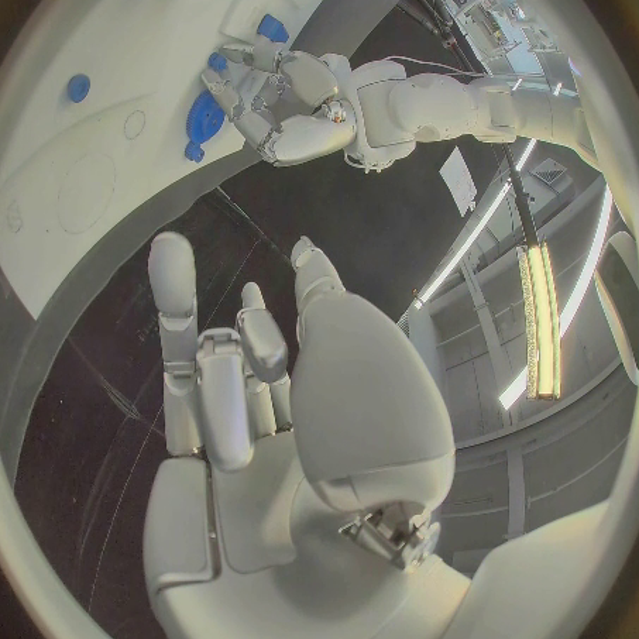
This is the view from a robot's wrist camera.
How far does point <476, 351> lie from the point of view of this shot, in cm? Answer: Close to 227.2 cm.
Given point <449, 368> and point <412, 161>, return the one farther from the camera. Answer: Point <449, 368> is the more distant one.
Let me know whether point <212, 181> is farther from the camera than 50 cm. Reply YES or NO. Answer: NO
